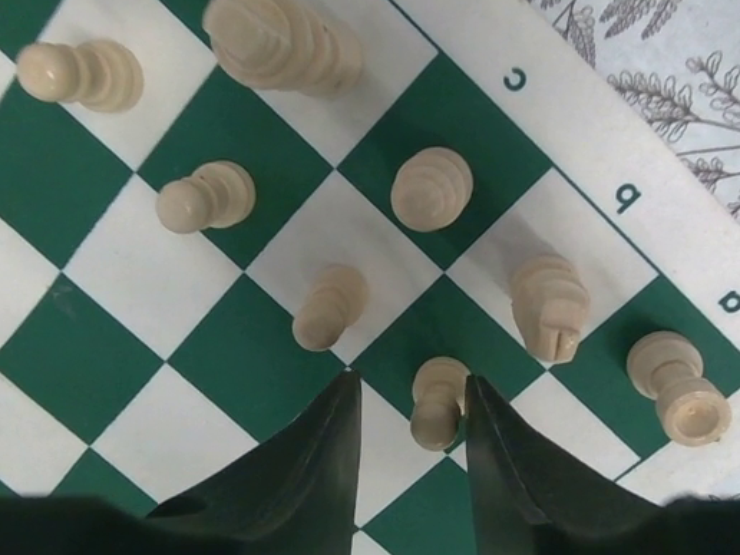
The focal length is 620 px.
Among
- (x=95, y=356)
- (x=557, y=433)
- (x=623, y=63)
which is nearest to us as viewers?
(x=623, y=63)

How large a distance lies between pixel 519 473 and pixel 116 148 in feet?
0.430

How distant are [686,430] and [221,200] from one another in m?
0.115

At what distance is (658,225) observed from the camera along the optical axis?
141mm

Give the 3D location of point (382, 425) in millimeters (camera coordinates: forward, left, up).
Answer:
(169, -4, -41)

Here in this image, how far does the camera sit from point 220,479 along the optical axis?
3.33 inches

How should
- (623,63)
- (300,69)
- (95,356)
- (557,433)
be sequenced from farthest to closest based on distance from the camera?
(95,356) > (557,433) > (623,63) > (300,69)

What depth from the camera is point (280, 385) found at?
6.76 inches

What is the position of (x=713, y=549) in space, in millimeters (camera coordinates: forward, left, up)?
(30, -18, -14)

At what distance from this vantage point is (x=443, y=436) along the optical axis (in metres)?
0.140

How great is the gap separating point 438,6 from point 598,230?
2.49 inches

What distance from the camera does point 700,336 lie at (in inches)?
5.73

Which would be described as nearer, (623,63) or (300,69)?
(300,69)

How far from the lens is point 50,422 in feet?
0.620

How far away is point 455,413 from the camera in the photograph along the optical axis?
0.143 metres

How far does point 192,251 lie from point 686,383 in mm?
124

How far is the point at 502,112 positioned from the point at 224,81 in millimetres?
67

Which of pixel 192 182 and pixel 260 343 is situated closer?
pixel 192 182

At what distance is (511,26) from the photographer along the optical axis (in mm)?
138

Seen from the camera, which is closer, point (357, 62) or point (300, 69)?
point (300, 69)

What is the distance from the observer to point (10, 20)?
160 mm

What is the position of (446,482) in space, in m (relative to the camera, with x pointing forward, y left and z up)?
(0.170, -0.022, -0.058)
